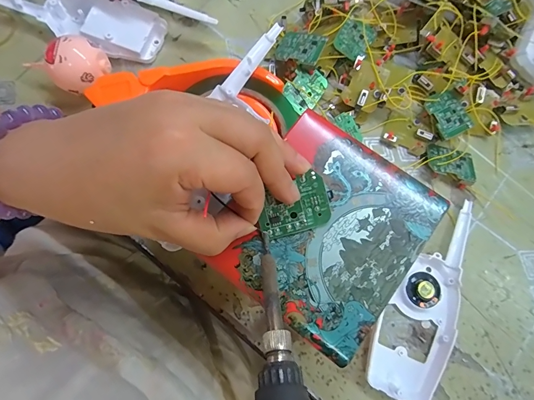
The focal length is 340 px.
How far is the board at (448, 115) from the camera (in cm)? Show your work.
Endpoints: (438, 95), (459, 134)
Real size ≈ 4.1 cm
Apparent size = √((459 − 438)² + (134 − 95)²) = 44 px
Depth = focal length × real size / apparent size = 340 × 4.1 / 44 = 31.7 cm
